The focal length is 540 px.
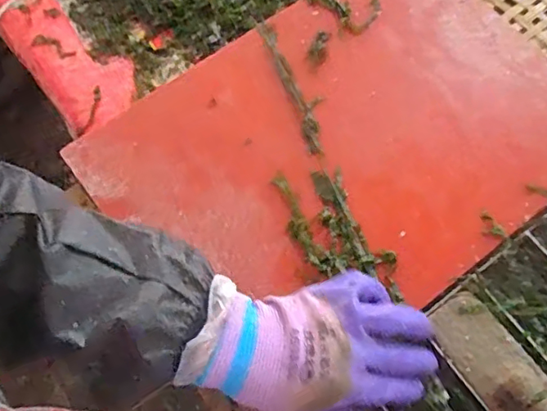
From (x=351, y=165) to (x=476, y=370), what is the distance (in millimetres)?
191

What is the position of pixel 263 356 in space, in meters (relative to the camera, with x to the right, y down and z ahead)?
(-0.006, 0.095, 0.338)

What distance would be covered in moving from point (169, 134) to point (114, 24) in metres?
0.274

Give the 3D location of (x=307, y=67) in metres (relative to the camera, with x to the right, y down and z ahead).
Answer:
(0.031, -0.123, 0.497)

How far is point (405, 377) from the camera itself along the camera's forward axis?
0.363 metres

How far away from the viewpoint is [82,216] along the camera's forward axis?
33.6 cm

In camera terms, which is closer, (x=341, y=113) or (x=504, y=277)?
(x=504, y=277)

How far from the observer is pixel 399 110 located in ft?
1.551

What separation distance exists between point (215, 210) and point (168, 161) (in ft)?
0.208

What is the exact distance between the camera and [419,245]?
0.420 m

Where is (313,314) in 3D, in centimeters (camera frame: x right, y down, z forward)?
(2.6, 7.2, 35.0)

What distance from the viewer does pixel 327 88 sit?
1.598ft

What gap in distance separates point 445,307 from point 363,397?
0.341 ft

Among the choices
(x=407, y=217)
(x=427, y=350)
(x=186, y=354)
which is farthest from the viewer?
(x=407, y=217)

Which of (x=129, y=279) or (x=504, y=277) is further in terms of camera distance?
(x=504, y=277)

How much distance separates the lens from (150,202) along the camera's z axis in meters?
0.463

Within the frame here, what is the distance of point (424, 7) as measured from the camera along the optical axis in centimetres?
51.6

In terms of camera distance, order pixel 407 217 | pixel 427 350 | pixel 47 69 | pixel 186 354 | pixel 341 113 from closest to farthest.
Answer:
pixel 186 354 < pixel 427 350 < pixel 407 217 < pixel 341 113 < pixel 47 69

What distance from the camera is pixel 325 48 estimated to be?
0.500 metres

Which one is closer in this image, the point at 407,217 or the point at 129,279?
the point at 129,279

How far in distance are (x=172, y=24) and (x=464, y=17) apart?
0.341 meters

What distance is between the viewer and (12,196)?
1.105ft

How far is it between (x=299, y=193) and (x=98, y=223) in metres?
0.170
